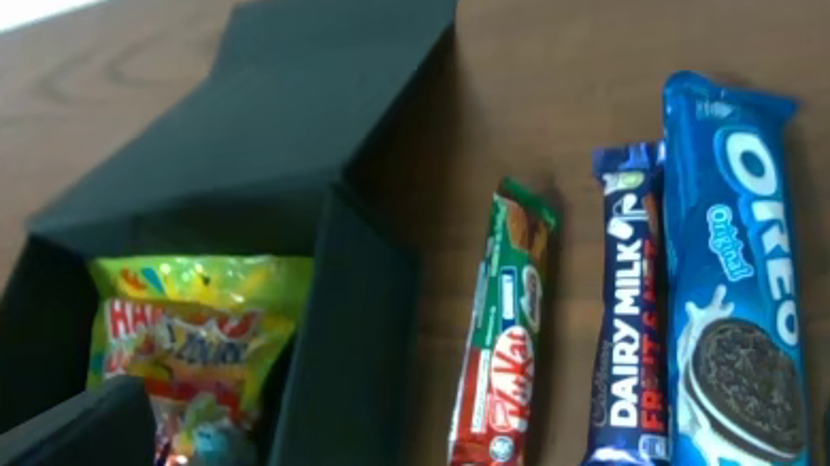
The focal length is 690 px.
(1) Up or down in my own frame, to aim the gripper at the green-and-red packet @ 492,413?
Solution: down
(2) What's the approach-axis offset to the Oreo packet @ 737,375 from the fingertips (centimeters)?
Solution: around 10.9 centimeters
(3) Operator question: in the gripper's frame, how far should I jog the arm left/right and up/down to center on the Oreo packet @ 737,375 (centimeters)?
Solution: 8.5 centimeters to the right / 8.3 centimeters down
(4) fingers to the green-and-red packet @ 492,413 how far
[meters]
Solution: around 0.185 meters
